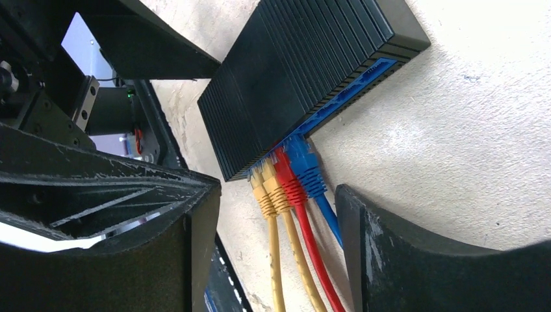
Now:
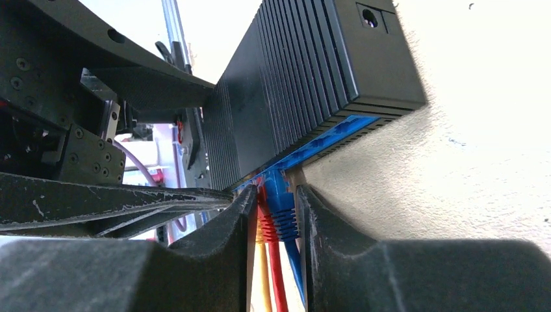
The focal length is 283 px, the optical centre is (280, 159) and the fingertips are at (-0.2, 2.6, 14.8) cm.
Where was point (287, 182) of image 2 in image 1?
[307, 145]
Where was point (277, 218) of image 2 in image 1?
[304, 177]
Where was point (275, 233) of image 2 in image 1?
[303, 193]
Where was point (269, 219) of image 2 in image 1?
[294, 182]
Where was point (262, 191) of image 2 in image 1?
[282, 159]
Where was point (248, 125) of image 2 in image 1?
[265, 98]
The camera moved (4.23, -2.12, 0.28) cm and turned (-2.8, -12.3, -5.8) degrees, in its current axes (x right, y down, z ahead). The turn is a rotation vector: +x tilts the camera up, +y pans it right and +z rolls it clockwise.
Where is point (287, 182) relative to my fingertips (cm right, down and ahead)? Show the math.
Match in image 1: (307, 145)
Lens distortion: small
With the camera's turn undone = (307, 145) rotated by (2.8, 12.3, 5.8) degrees = (373, 136)
Parallax in x = 373 - 287 = 86 px
Pixels from centre = 373 - 280 = 93 px
Depth = (focal length * move right - pixels from centre * move ahead) / parallax = (283 * 4.23 - 93 * 0.28) / 86 = (1197.09 - 26.04) / 86 = 1171.05 / 86 = 13.6 cm
Right of the camera = (x - centre x) * depth / focal length = (287 - 280) * 13.6 / 283 = 0.3 cm
Down from the camera = (y - centre y) * depth / focal length = (182 - 159) * 13.6 / 283 = 1.1 cm
From the fingertips = (right, down, depth) - fingertips = (0.3, 1.1, 13.6) - (-0.2, 2.6, 14.8) = (0.5, -1.5, -1.2) cm
Is that point where the fingertips would close? no
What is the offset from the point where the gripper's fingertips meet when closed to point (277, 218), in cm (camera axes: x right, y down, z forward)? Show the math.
Match in image 1: (304, 177)
Lens distortion: small
With the camera's turn undone = (304, 177) rotated by (2.8, 12.3, 5.8) degrees = (366, 169)
Parallax in x = 366 - 277 = 89 px
Pixels from centre = 366 - 280 = 86 px
Depth = (focal length * move right - pixels from centre * move ahead) / parallax = (283 * 4.23 - 86 * 0.28) / 89 = (1197.09 - 24.08) / 89 = 1173.01 / 89 = 13.2 cm
Right of the camera = (x - centre x) * depth / focal length = (277 - 280) * 13.2 / 283 = -0.1 cm
Down from the camera = (y - centre y) * depth / focal length = (218 - 159) * 13.2 / 283 = 2.8 cm
From the fingertips = (right, down, depth) - fingertips = (-0.1, 2.8, 13.2) - (-0.2, 2.6, 14.8) = (0.1, 0.2, -1.6) cm
Is that point where the fingertips would close? yes
